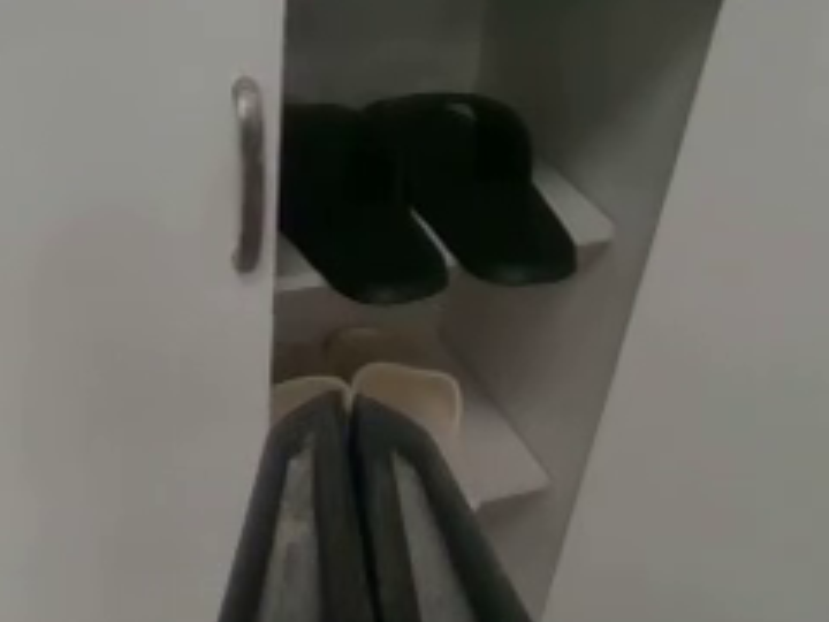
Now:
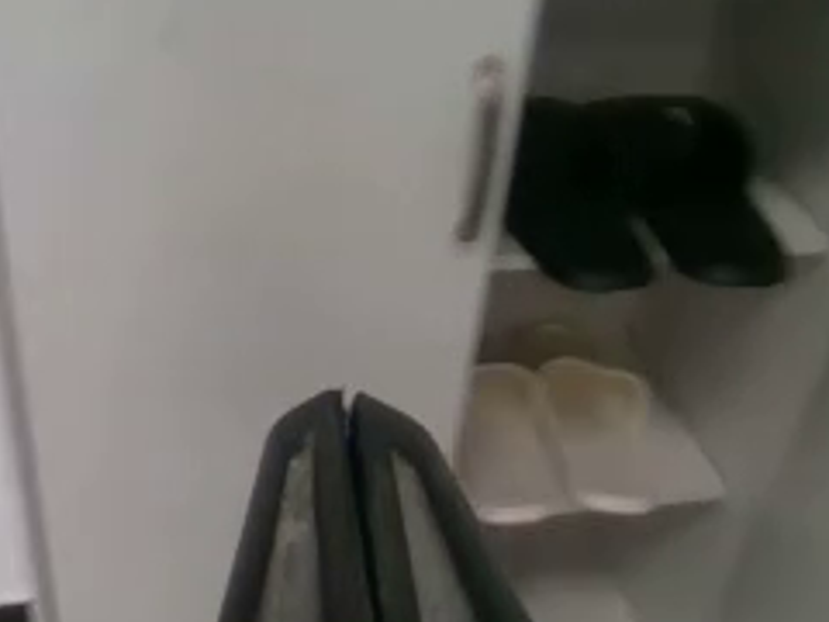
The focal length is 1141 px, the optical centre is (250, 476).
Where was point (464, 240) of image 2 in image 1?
[244, 269]
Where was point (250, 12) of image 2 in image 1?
out of view
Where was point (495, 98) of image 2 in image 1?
[255, 118]
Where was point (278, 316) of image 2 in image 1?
[56, 365]
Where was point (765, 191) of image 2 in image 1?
[547, 183]
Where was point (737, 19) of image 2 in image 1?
[503, 11]
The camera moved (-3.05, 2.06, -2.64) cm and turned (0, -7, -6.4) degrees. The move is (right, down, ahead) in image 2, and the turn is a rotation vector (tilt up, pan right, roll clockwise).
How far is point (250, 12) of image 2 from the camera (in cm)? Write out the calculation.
Same point in image 1: out of view, so can't triangulate
Depth by eye ≈ 43.5 cm
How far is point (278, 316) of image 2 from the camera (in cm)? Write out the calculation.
Same point in image 1: (56, 365)
Lens distortion: small
Corrected for the turn = (56, 365) rotated by (0, 7, 6.4) degrees = (210, 353)
Shift in x = 210 − 278 = -68 px
Pixels from centre = 210 − 250 = -40 px
Depth = (focal length × move right − pixels from centre × move ahead) / shift = (1141 × (-3.05) − (-40) × (-2.64)) / (-68) = (-3480.05 − 105.6) / (-68) = -3585.65 / (-68) = 52.7 cm
